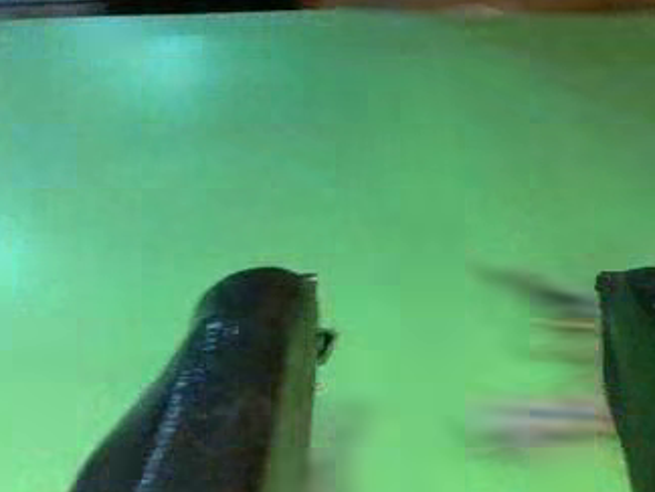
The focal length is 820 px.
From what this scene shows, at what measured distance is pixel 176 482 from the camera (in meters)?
0.061

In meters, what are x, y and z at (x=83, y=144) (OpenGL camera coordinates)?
(-0.128, 0.054, -0.442)

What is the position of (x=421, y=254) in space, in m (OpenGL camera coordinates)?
(0.043, -0.004, -0.362)

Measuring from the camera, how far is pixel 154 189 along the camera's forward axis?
16.04 inches

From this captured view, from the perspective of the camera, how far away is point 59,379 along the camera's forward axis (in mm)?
304

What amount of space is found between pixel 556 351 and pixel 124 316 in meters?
0.170

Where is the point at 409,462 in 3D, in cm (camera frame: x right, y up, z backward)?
(2.8, -7.1, -27.0)

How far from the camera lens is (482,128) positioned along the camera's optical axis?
0.461 meters

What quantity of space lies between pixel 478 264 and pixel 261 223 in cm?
10.2

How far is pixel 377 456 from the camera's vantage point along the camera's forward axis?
0.895 feet

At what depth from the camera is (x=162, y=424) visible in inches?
2.62

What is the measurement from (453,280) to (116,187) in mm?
175

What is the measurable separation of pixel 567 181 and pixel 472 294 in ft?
0.372

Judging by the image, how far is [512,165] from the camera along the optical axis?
1.401 feet

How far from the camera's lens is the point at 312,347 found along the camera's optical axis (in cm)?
9.0

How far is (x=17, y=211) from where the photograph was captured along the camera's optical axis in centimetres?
39.2

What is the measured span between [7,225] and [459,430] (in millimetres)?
228
